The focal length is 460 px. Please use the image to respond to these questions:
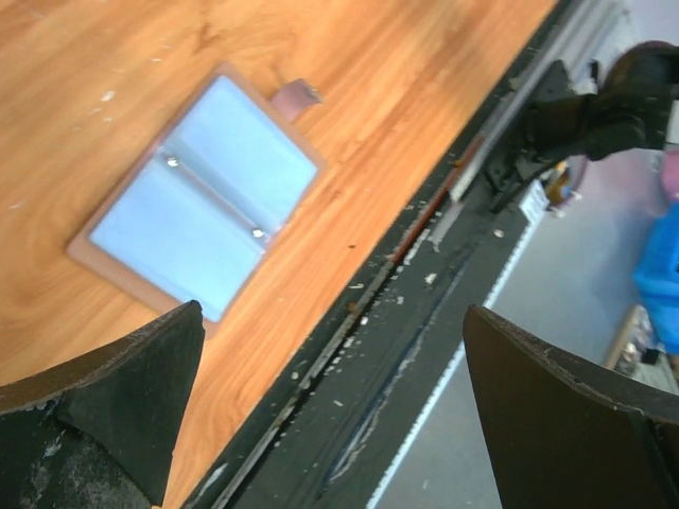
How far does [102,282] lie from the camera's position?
0.268 m

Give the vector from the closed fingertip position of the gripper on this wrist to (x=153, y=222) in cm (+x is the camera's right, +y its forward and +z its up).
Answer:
(-11.1, 12.7, 3.8)

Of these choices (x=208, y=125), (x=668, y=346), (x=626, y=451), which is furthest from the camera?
(x=668, y=346)

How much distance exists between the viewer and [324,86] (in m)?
0.354

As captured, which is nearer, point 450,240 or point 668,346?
point 450,240

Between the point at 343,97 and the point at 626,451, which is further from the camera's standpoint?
the point at 343,97

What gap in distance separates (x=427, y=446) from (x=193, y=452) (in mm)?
233

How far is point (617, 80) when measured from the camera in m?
0.411

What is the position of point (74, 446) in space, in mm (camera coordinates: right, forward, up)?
(-44, 74, -32)

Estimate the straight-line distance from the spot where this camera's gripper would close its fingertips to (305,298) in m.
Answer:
0.206

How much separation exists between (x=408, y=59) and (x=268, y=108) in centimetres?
15.4

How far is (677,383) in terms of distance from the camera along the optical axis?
0.819 metres

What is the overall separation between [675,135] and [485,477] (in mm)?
388

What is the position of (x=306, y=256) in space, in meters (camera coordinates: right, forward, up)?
(-0.026, 0.352, -0.001)

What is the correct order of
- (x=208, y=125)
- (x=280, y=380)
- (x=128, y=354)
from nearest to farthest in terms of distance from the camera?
(x=128, y=354), (x=208, y=125), (x=280, y=380)

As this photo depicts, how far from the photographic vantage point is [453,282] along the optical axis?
1.487ft

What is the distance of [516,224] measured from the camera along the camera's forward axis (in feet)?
1.673

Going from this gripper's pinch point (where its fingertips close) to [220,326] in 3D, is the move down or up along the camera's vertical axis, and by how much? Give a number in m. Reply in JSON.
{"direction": "down", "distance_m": 0.030}

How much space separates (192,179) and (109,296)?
3.41 inches

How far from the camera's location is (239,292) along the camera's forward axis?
31.7cm

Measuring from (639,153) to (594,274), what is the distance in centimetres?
22.3

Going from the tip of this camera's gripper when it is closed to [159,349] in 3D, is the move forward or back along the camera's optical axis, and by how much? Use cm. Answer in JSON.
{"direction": "back", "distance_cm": 3.9}

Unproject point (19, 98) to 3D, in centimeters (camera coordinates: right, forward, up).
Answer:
(-16.9, 24.0, 8.3)

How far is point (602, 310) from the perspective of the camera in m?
0.649

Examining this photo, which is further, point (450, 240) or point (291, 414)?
point (450, 240)

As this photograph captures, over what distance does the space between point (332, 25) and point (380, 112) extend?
0.078 m

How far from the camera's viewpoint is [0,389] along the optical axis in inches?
3.06
